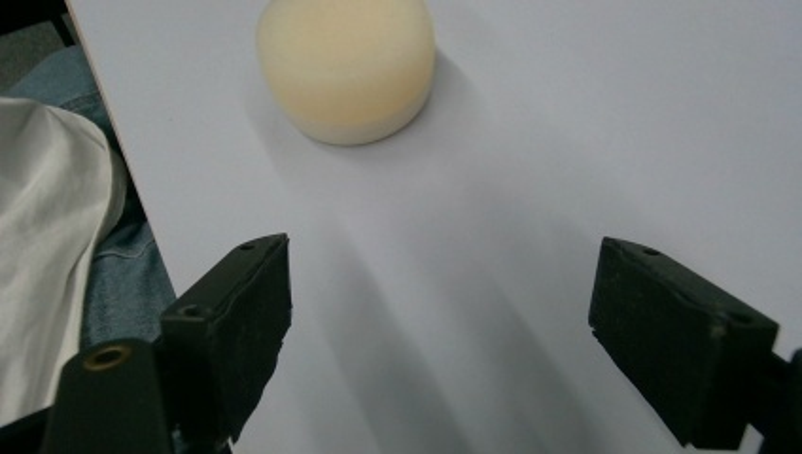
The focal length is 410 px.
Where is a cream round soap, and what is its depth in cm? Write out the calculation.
Location: (347, 50)
Endpoints: (263, 72), (432, 72)
Size in pixels = 432 - 263 = 169 px
Actual size ~ 6.0 cm
Distance = focal length * actual size / size in pixels = 410 * 6.0 / 169 = 14.6 cm
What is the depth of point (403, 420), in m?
0.118
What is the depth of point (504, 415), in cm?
11.6
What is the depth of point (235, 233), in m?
0.150
